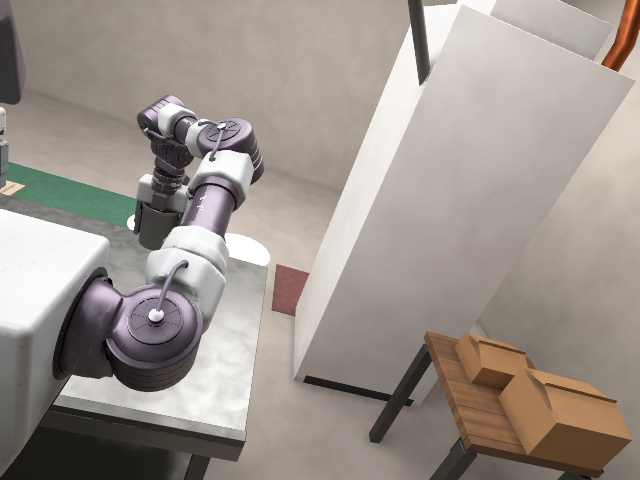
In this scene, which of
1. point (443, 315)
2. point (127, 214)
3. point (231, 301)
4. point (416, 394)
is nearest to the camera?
point (231, 301)

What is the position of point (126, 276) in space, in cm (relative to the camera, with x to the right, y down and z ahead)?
(-54.7, 10.3, 117.3)

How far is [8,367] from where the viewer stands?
35.3 centimetres

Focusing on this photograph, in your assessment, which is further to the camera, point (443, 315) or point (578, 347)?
point (578, 347)

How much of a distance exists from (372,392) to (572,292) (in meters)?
1.438

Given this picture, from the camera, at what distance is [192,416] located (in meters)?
0.873

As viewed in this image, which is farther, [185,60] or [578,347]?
[185,60]

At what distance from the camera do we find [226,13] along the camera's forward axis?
410.2 cm

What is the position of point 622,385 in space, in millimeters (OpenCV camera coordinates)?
(1560, 750, 2139)

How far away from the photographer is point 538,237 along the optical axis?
10.002ft

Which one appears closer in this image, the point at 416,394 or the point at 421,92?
the point at 421,92

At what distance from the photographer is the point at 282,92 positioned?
447.2 cm

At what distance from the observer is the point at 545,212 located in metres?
1.786

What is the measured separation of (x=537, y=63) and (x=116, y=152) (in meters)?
3.570

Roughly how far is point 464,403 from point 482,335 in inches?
76.99

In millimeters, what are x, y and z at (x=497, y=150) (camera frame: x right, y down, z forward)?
(705, -356, 1648)

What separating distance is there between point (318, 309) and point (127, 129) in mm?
3454

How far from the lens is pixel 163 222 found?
0.952m

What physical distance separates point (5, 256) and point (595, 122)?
1889 millimetres

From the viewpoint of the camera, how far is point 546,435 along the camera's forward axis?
1.338 m

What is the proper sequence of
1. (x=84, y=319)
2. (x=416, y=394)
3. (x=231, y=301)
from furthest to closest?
(x=416, y=394) > (x=231, y=301) > (x=84, y=319)

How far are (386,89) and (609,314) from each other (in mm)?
1759

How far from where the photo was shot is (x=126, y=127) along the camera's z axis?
4.473m
